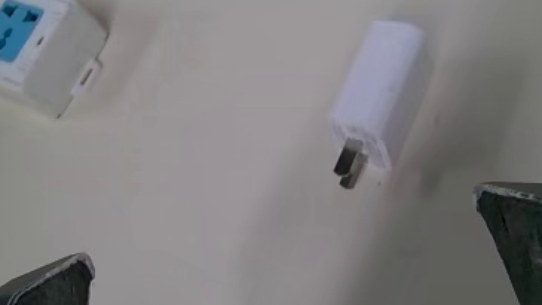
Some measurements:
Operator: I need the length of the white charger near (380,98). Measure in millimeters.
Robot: 65 mm
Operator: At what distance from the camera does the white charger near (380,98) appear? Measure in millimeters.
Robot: 208 mm
